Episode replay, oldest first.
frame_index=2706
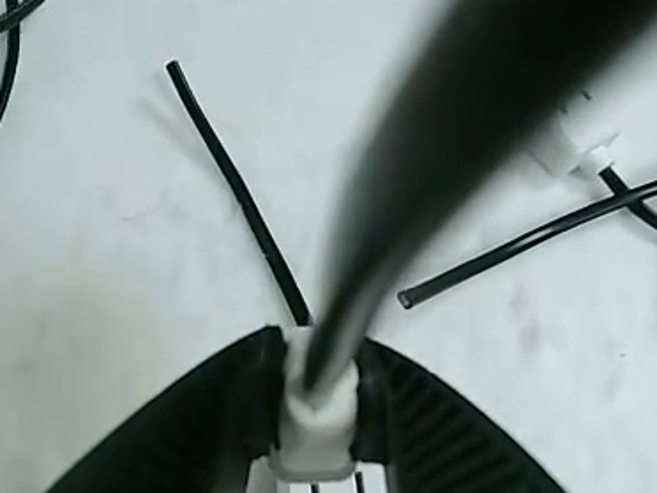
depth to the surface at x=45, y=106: 11 in
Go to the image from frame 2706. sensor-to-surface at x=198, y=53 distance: 12 in
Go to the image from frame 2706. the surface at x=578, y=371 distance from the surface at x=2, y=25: 9 in
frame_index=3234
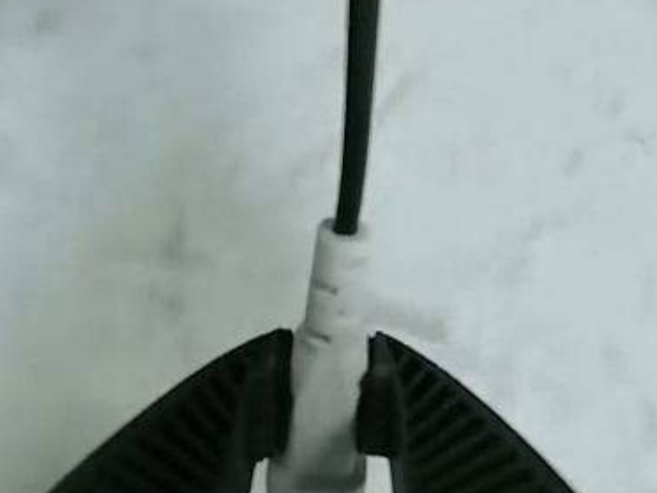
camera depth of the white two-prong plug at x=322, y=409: 5 in
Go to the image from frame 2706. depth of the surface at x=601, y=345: 10 in
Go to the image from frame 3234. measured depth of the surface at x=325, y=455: 5 in
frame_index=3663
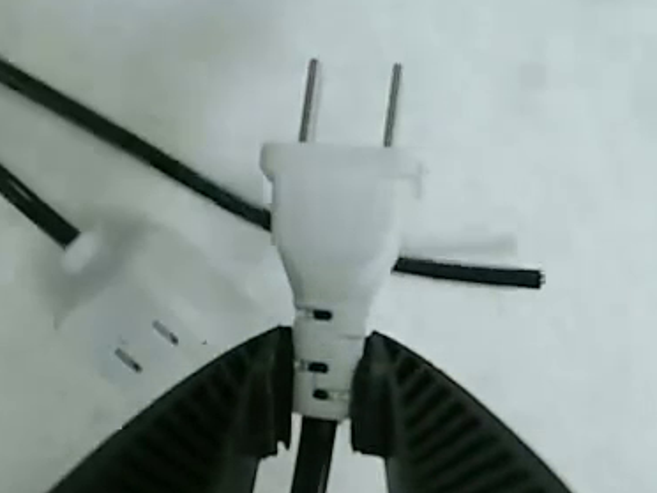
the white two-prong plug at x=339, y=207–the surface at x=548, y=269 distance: 3 in
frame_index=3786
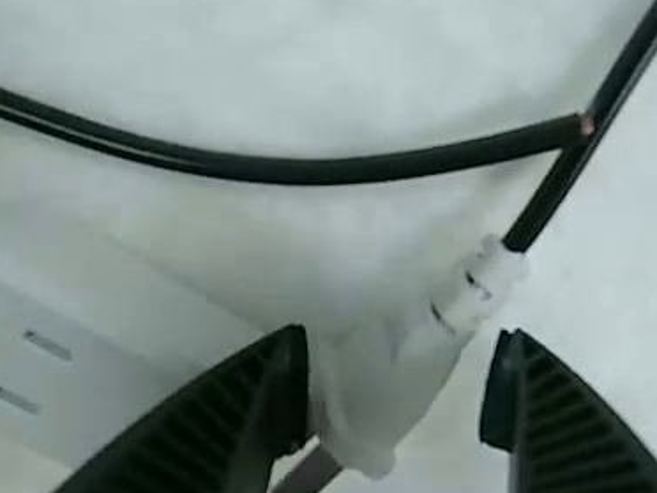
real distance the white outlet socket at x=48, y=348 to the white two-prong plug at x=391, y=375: 2 in
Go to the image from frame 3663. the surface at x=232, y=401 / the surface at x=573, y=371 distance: 4 in
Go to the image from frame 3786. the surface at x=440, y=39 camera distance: 5 in
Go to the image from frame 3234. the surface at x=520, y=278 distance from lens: 9 in
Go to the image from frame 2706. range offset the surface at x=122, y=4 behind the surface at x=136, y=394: 3 in
